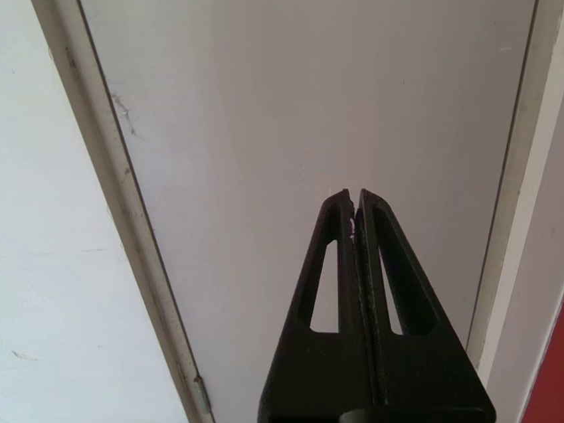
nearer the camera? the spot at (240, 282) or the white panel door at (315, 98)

The white panel door at (315, 98)

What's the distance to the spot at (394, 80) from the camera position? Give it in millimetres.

529 mm

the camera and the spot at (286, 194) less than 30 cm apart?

No

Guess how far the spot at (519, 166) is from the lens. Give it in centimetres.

57.8 cm

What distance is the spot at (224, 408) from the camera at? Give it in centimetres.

86.5 cm

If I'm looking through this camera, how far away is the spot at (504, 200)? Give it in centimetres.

61.0 cm

